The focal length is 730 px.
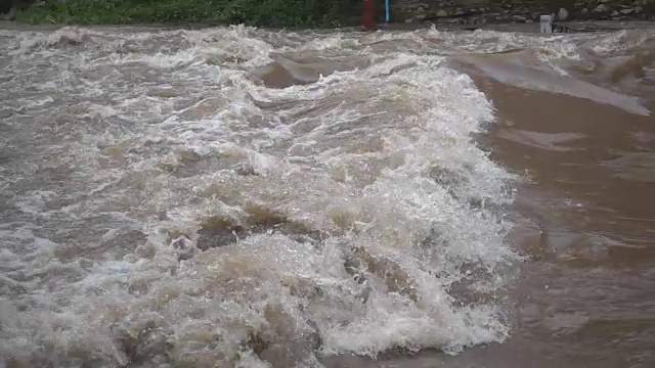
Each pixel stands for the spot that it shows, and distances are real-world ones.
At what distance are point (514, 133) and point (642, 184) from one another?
4.38 ft

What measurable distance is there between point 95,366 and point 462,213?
2.49m

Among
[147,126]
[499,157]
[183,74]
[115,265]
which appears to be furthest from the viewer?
[183,74]

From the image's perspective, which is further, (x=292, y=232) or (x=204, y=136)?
(x=204, y=136)

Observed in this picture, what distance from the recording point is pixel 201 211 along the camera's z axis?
15.7 ft

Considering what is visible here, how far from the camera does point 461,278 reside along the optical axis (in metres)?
4.01

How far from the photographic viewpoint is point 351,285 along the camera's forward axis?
3.86 meters

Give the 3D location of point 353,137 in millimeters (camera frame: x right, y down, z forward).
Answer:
(219, -391, 6164)

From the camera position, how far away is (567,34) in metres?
10.4

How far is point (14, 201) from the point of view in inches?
203

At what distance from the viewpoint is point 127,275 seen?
4.00m

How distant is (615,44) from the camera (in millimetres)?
9000

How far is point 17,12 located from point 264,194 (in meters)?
13.6

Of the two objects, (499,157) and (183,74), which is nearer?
(499,157)

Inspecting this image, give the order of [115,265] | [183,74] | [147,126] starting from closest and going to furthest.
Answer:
[115,265] → [147,126] → [183,74]

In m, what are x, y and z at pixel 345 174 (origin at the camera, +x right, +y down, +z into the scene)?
(0.13, -0.07, 5.32)

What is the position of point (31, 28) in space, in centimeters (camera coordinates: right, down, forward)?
(-572, -302, 1419)

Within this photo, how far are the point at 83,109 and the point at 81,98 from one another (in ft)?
2.31

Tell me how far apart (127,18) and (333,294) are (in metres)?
12.3

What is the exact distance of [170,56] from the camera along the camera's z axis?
9.86m

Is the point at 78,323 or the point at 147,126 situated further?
the point at 147,126

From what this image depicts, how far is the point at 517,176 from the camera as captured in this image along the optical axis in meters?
5.34

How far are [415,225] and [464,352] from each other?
1.23 m
